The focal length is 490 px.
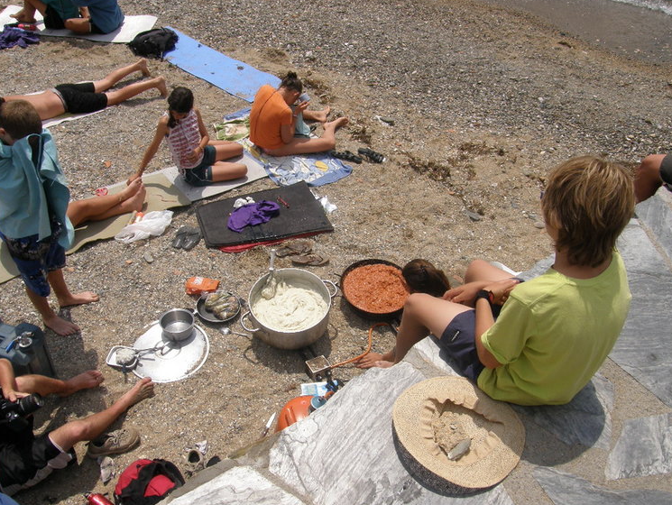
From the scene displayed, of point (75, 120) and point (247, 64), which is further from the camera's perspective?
point (247, 64)

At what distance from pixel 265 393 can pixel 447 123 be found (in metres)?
5.20

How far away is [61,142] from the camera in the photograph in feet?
20.1

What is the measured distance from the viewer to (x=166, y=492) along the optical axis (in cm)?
288

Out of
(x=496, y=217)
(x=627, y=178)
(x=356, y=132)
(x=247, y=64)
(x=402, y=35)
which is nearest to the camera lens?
(x=627, y=178)

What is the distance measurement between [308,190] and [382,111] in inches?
98.7

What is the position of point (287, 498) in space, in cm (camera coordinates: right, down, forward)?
(-24, 121, 242)

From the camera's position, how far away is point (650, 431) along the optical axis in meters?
2.73

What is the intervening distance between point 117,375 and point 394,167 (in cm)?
409

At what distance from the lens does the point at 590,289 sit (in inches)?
88.5

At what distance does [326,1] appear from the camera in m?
11.4

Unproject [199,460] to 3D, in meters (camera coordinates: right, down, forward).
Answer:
(-0.91, 1.39, 3.29)

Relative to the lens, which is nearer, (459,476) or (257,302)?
(459,476)

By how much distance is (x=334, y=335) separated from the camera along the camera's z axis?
4.29 meters

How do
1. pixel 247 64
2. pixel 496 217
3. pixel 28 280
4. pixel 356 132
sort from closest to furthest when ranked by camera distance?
pixel 28 280, pixel 496 217, pixel 356 132, pixel 247 64

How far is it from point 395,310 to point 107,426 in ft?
7.84

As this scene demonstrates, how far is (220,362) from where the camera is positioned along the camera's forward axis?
3.97 m

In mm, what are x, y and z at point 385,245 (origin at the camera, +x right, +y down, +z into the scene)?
(525, -72, 5210)

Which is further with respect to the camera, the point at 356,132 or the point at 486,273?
the point at 356,132

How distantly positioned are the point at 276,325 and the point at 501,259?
255cm

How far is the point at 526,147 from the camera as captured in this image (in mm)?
7017

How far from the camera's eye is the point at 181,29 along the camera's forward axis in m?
9.34

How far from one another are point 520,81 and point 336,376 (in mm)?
7134
